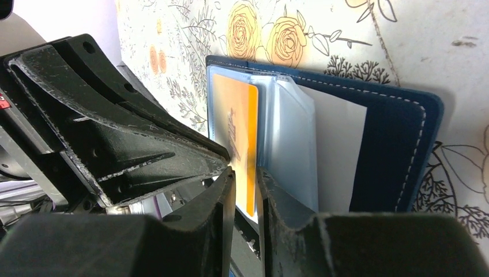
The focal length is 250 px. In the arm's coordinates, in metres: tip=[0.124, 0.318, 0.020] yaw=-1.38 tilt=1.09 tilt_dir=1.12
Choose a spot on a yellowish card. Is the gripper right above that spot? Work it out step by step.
Yellowish card: pixel (234, 94)
Spot straight below the gripper: (248, 171)
Gap right in the picture ≈ -0.013 m
Gap up in the picture ≈ 0.044 m
Picture right, in the arm's axes = (cos(yaw), sin(yaw)) = (cos(-1.38), sin(-1.38)) = (0.190, -0.982)
Picture up, in the arm's axes = (-sin(yaw), cos(yaw)) = (0.982, 0.190)
Move = gap right × picture right + gap up × picture up = -0.013 × (0.190, -0.982) + 0.044 × (0.982, 0.190) = (0.041, 0.021) m
Goal = tip + move = (0.124, 0.318) + (0.041, 0.021) = (0.165, 0.339) m
Length of the move = √(0.041² + 0.021²) = 0.046 m
Lined up (within 0.02 m)? 0.046 ≥ 0.02, so no
